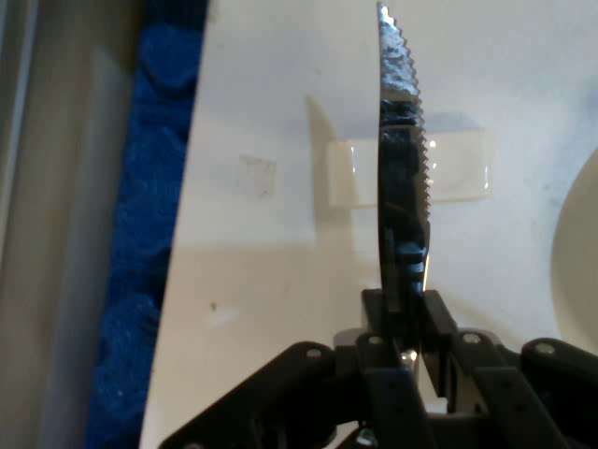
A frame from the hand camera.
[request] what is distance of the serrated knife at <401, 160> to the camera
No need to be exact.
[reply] About 17 centimeters
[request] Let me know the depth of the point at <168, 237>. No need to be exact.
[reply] About 51 centimeters
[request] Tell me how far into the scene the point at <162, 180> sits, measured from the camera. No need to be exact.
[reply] About 51 centimeters
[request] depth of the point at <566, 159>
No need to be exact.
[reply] About 27 centimeters
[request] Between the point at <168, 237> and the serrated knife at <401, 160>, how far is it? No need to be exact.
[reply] About 38 centimeters
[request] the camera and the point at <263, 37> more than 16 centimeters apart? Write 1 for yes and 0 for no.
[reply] 1
